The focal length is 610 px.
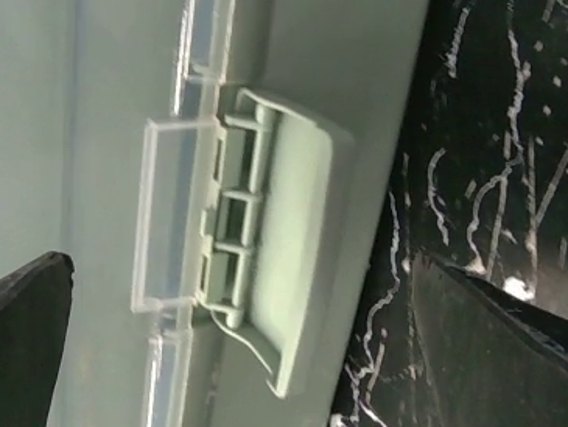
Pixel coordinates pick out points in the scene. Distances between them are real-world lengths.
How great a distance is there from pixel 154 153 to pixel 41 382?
3.48 inches

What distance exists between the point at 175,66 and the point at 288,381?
0.10 m

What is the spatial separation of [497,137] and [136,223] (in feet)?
0.47

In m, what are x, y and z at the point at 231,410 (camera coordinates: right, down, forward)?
(-0.023, 0.086, 0.268)

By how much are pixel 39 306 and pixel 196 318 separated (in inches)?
4.29

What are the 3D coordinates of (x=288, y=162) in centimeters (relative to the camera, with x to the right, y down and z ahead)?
(0.1, -1.6, 19.5)

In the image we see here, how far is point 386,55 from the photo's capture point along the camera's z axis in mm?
240

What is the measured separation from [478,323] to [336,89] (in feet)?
0.45

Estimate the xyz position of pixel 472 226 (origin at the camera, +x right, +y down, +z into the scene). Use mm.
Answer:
(77, 5, 254)

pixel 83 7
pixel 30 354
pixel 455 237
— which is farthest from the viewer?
pixel 455 237

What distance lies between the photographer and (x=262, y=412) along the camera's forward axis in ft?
0.94

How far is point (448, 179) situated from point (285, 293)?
99 mm

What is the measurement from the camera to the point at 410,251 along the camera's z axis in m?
0.28

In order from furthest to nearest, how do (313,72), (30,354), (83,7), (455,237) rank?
(455,237)
(313,72)
(83,7)
(30,354)

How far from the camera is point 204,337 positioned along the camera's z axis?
23.3 cm

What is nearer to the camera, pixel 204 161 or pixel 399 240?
pixel 204 161

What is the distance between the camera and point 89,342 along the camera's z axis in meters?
0.22

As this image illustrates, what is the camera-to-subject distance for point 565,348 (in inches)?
3.56

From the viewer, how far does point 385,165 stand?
0.885 feet

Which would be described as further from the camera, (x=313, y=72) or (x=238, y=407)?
(x=238, y=407)

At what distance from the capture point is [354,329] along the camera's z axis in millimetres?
323

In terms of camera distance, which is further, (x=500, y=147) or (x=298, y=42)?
(x=500, y=147)

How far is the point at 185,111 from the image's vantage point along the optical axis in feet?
0.64
